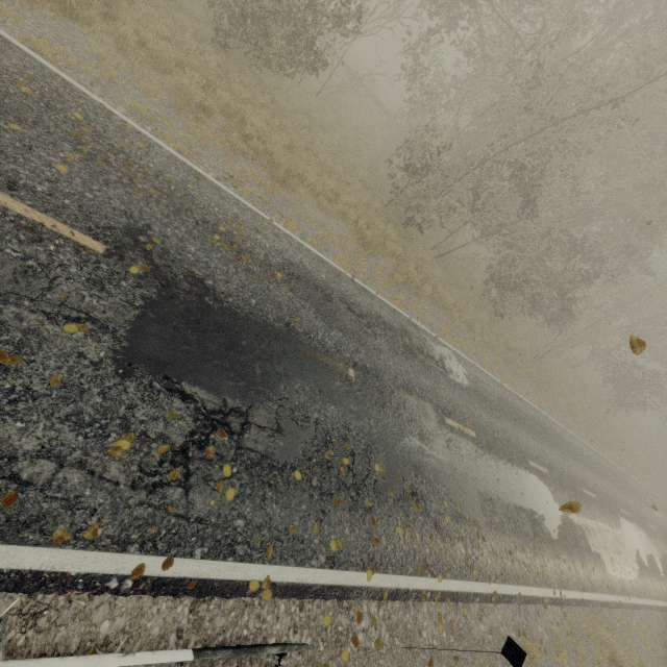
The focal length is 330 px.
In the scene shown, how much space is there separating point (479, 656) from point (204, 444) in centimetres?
645

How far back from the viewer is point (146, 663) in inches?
123

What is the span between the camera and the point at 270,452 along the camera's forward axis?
502 cm

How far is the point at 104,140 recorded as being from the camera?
19.5ft

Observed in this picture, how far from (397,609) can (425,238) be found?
53.7 ft

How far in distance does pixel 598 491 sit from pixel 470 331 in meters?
9.66

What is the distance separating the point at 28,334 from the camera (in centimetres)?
370

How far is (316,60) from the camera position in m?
11.8

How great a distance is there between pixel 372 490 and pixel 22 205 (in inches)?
266

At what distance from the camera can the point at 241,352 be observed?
554 cm

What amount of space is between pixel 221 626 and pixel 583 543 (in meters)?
13.0

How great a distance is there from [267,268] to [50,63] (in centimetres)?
543

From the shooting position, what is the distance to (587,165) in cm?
1574

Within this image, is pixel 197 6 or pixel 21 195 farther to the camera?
pixel 197 6

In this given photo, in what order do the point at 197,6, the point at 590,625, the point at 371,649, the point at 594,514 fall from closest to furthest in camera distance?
the point at 371,649, the point at 590,625, the point at 197,6, the point at 594,514

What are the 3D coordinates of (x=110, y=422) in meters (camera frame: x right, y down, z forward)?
(-2.56, 1.02, 3.83)

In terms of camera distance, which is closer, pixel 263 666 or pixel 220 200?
pixel 263 666

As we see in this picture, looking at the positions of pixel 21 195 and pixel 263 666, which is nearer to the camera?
pixel 263 666

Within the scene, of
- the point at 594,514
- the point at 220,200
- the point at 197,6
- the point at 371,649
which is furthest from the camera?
the point at 594,514

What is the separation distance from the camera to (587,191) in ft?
49.6

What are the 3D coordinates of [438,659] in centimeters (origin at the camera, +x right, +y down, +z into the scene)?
(172, 534, 547)

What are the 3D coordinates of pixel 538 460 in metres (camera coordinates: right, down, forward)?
(7.58, 4.69, 12.34)

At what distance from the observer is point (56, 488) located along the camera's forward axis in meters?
3.28
